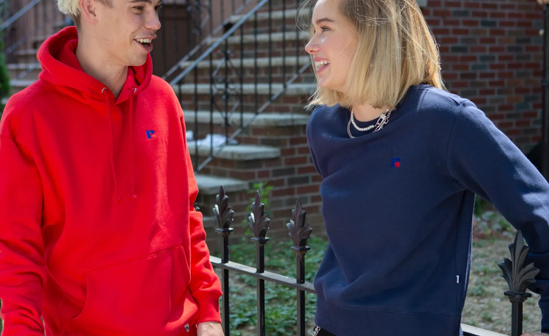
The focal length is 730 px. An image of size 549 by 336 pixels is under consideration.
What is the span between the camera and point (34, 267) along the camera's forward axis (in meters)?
1.68

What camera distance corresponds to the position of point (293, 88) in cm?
599

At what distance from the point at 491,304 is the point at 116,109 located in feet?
9.79

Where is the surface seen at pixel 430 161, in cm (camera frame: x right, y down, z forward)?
(32, -1, 151)

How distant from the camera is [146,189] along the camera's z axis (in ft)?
6.04

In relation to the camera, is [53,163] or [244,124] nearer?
[53,163]

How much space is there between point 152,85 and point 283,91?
4168mm

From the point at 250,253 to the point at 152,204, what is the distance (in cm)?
344

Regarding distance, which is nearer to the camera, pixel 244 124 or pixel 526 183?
pixel 526 183

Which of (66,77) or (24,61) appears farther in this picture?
(24,61)

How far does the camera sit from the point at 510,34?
6689 millimetres

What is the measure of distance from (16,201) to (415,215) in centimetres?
90

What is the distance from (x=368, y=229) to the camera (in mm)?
1566

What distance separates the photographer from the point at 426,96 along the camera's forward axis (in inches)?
61.4

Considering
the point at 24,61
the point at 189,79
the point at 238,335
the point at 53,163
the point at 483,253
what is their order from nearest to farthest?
the point at 53,163 < the point at 238,335 < the point at 483,253 < the point at 189,79 < the point at 24,61

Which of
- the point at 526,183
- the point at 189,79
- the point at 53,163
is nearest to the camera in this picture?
the point at 526,183

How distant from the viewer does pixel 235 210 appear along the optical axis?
18.3 feet

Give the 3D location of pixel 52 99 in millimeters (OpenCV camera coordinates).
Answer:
(-542, -168, 1768)

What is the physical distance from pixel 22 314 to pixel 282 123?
424 cm

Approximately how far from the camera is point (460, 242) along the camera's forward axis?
154cm

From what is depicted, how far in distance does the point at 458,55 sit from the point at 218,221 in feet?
15.2

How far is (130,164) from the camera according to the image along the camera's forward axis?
5.95 feet

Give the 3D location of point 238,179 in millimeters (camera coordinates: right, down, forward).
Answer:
(-286, 91, 5714)
